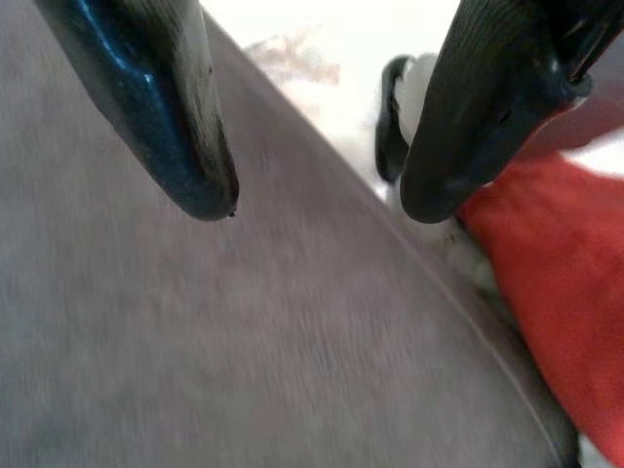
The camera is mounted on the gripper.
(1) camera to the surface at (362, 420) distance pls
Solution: 20.3 centimeters.
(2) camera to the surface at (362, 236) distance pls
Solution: 23.4 centimeters.
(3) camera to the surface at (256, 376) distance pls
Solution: 19.8 centimeters.
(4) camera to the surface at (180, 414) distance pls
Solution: 19.4 centimeters.
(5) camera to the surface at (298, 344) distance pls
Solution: 20.2 centimeters.
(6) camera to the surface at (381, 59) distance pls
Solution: 62.8 centimeters.
